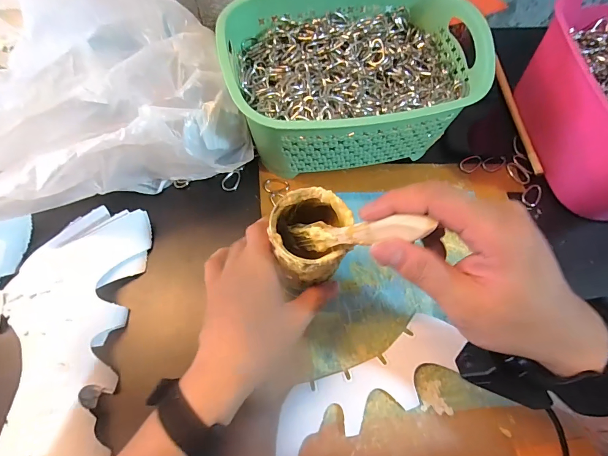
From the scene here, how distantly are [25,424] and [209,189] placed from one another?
11.31 inches

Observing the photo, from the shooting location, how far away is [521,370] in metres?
0.232

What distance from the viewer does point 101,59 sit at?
0.368m

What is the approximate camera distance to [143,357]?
1.151 feet

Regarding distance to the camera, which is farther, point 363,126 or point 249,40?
point 249,40

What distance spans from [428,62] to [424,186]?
30.6cm

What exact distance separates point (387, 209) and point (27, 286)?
1.181 feet

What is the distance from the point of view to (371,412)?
323 millimetres

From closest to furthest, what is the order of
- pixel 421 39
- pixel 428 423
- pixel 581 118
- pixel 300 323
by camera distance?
pixel 300 323, pixel 428 423, pixel 581 118, pixel 421 39

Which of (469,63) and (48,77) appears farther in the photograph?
(469,63)

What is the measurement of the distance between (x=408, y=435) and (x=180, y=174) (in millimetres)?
354

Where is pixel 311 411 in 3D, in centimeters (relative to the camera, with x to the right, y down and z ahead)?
(0.7, 17.1, 31.7)

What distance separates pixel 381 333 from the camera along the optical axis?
0.355 meters

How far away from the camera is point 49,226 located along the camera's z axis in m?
0.400

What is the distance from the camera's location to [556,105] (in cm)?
40.1

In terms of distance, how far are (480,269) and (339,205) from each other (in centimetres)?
12.0

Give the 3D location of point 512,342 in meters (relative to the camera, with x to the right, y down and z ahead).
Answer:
(0.121, 0.067, 0.197)

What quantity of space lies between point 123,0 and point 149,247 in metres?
0.256

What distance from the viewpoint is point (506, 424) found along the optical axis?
0.322 metres

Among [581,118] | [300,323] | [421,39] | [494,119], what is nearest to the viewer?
[300,323]

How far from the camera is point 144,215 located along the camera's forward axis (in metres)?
0.383

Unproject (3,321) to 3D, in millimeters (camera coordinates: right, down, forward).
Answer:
(-295, 92, 341)

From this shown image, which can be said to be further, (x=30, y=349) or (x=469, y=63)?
(x=469, y=63)
